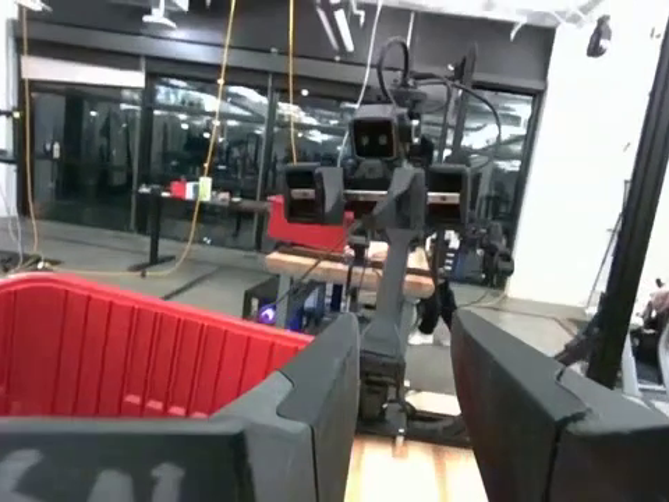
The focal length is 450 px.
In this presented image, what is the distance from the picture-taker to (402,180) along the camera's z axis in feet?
1.415

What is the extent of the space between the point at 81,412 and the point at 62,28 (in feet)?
17.793

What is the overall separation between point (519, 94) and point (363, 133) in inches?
192.27

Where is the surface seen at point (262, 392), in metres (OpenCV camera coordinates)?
(-0.010, 0.021, 0.067)

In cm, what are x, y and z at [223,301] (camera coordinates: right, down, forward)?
(-87.6, 40.8, 368.0)

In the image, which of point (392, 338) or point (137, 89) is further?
point (137, 89)

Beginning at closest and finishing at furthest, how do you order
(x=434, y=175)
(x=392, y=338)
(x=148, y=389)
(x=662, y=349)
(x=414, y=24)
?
(x=434, y=175) < (x=148, y=389) < (x=392, y=338) < (x=662, y=349) < (x=414, y=24)

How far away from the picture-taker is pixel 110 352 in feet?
2.079

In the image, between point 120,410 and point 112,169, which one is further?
point 112,169

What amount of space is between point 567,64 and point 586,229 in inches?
67.41

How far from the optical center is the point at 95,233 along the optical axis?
510.2 centimetres

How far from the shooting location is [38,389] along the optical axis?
645 millimetres

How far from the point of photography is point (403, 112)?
1.485 feet

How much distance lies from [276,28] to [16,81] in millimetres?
2695

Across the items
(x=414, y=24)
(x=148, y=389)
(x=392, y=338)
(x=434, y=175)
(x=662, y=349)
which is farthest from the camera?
(x=414, y=24)

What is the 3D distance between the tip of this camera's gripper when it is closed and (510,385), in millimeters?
40

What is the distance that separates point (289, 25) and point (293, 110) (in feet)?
2.777

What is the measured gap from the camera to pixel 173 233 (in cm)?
499.5

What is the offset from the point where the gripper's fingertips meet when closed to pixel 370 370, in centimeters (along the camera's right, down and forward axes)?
(4.2, 17.7, 63.3)

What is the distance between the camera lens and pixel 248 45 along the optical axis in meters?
4.747

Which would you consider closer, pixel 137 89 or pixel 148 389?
pixel 148 389

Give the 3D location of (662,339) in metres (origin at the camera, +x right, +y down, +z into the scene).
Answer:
(1.682, 0.454, 2.166)

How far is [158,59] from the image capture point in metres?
4.825

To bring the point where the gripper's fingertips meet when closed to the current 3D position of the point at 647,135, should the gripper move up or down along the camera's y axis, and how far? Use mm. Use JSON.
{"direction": "up", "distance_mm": 191}

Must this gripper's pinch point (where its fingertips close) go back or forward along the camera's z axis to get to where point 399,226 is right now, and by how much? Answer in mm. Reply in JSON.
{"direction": "forward", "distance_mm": 320}

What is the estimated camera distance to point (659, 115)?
24.31 inches

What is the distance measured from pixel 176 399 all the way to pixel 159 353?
0.068m
